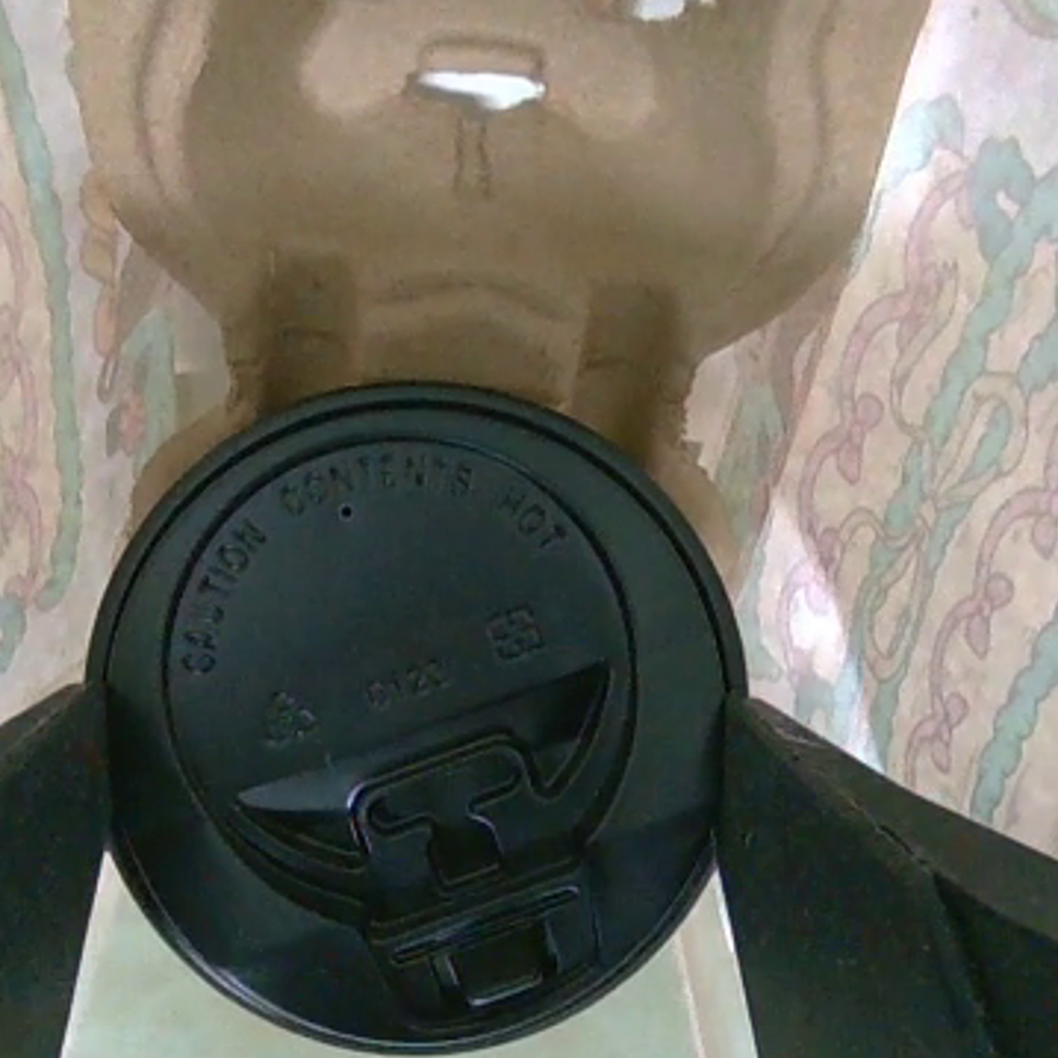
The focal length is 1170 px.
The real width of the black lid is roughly 7.6 centimeters.
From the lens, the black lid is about 13.7 centimeters away.
